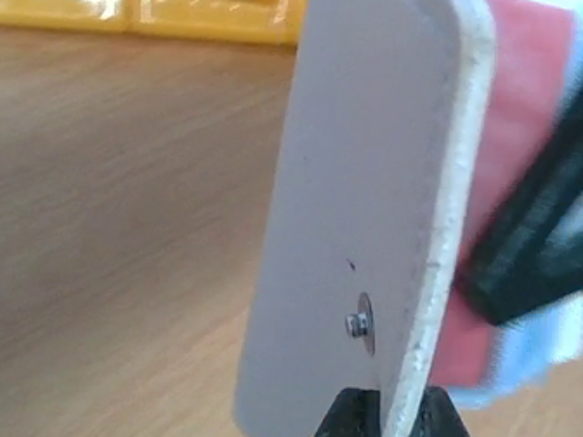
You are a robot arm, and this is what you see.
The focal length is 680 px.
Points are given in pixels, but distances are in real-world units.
line length pixel column 580, row 228 to pixel column 167, row 262: 311 mm
Euclidean distance pixel column 252, row 165 to pixel column 106, row 262: 124 mm
depth to pixel column 580, row 228: 145 mm
viewer distance to pixel column 92, row 351: 380 mm
pixel column 92, row 351 ↔ pixel column 412, row 314 distance: 329 mm
